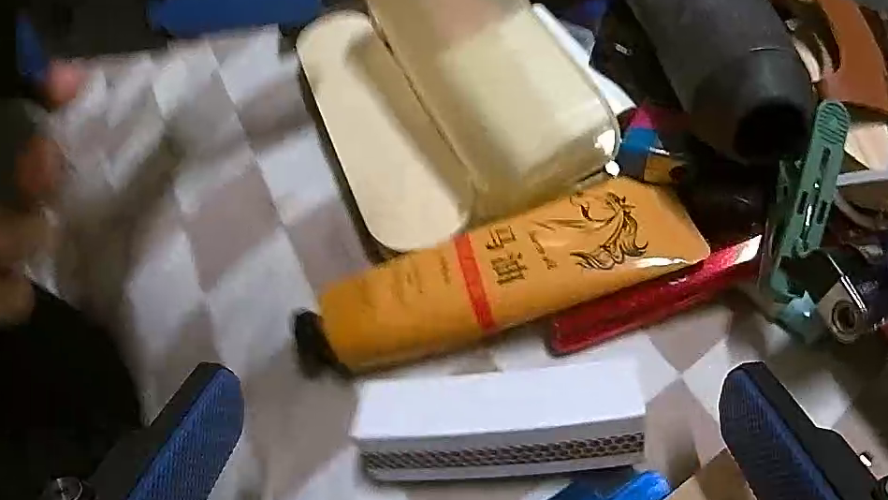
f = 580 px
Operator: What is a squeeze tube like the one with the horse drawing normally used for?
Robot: Holding and dispensing cream
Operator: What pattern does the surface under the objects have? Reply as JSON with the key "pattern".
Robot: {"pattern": "checkered"}
Operator: How far does the orange tube seen at 508,280 lie from the point of view of this shot?
Robot: about 14.2 cm
Operator: What size is the orange tube seen at 508,280 along its longest edge?
Robot: about 10.2 cm
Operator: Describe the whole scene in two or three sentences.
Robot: A cluttered, light-coloured patterned surface holds a squeeze tube with a horse drawing, a white box and a pale container with rounded corners. More items are piled up at the right, including a dark cylindrical object and a green clip-like piece. Two blue gripper fingers show at the bottom, and there is a dark, blurry shape at the left.
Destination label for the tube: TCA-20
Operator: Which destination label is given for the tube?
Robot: The tube's destination label is TCA-20.
